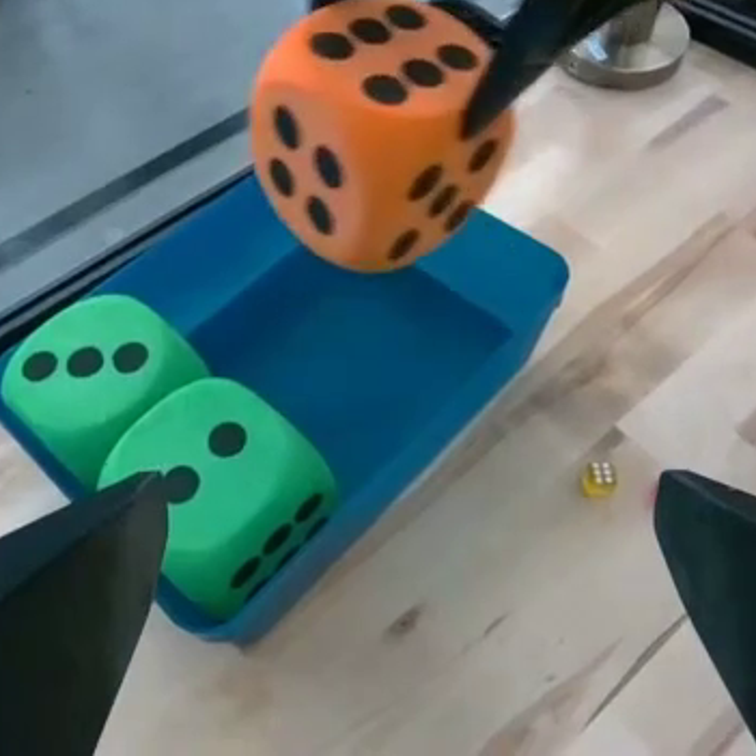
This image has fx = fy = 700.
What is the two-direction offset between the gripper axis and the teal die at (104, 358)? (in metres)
0.127 m to the left and 0.049 m down

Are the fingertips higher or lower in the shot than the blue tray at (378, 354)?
lower

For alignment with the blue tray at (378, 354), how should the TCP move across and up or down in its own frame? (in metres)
0.004 m to the right and 0.074 m down

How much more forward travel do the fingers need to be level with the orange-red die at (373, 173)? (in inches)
6.2 in

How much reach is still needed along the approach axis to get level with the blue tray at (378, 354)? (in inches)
11.6 in

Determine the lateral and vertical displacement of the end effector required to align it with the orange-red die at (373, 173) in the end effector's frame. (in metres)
0.003 m to the left and 0.038 m up

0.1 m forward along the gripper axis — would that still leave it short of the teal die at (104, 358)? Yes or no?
yes

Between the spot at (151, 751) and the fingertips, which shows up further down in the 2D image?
the spot at (151, 751)

